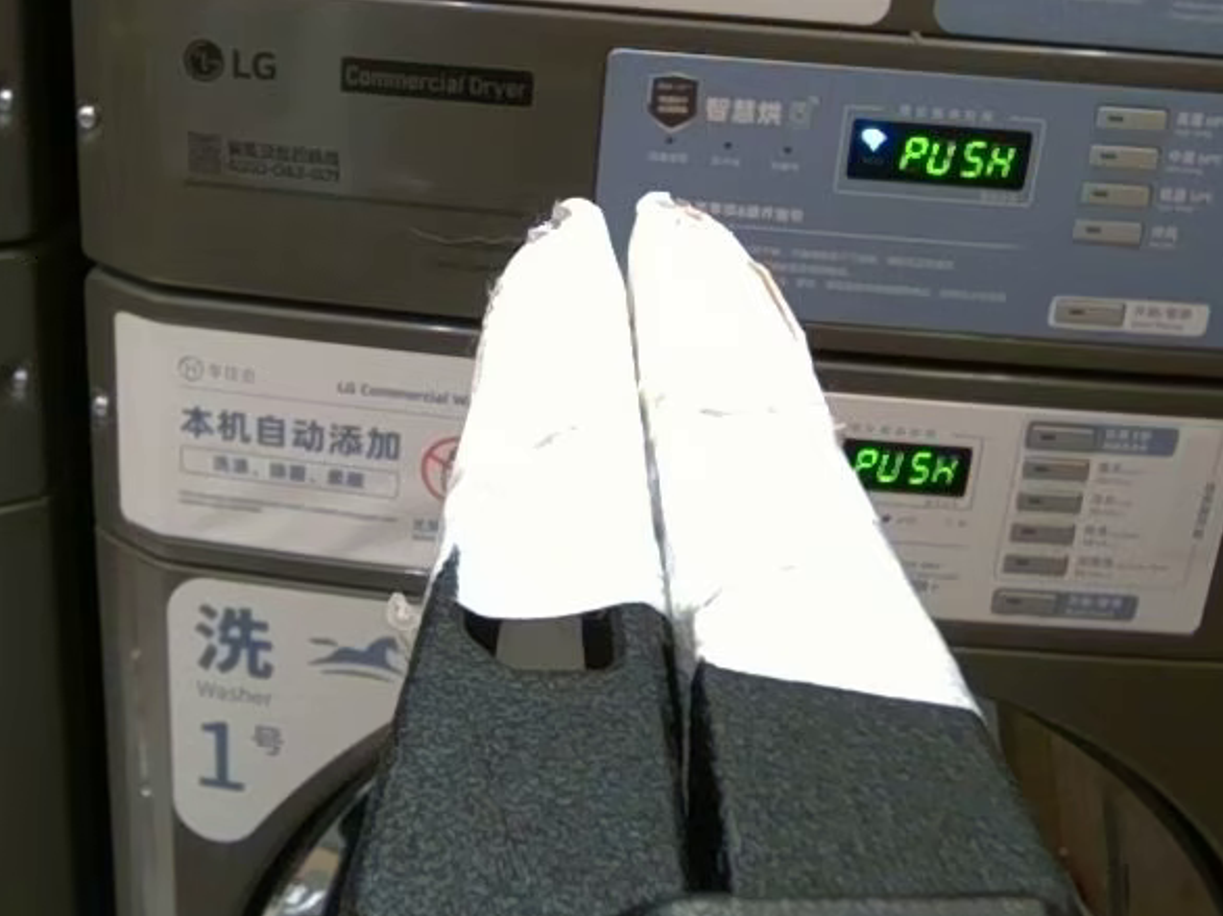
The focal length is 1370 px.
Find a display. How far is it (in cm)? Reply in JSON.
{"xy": [898, 153], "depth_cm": 53.2}
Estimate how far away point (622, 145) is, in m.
0.54
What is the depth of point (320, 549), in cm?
61.9
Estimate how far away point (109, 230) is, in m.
0.59
